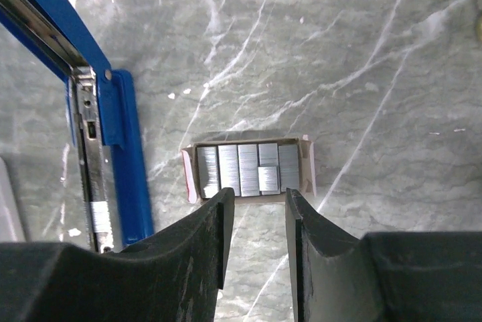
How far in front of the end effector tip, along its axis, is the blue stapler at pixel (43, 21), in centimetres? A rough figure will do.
5 centimetres.
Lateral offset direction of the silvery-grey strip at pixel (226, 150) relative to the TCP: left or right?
Left.
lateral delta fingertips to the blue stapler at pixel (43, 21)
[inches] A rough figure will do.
Left 4 inches.
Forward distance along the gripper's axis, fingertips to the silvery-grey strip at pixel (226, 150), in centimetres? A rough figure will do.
5 centimetres.
